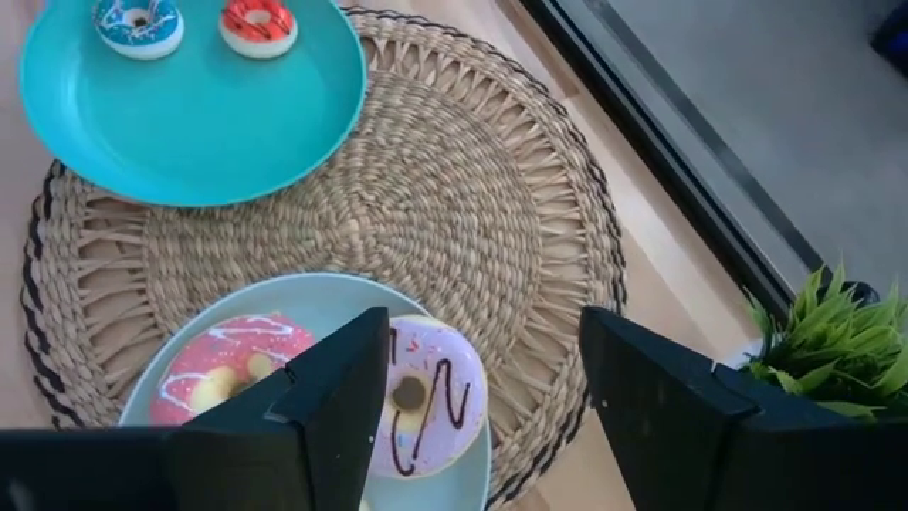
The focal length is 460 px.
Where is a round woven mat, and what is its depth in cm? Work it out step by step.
Position in the image: (424, 213)
Opposite edges: (42, 184), (626, 295)
Apparent size = √((626 - 42)² + (295 - 184)²) = 594 px
Real size ≈ 37.8 cm
Distance = focal length × real size / apparent size = 460 × 37.8 / 594 = 29.3 cm
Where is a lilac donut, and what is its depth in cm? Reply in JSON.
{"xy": [424, 395], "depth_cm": 23.3}
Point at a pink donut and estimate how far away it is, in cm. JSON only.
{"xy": [227, 372], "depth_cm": 22.7}
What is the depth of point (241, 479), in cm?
4.3
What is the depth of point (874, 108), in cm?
201.8
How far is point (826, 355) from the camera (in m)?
0.224
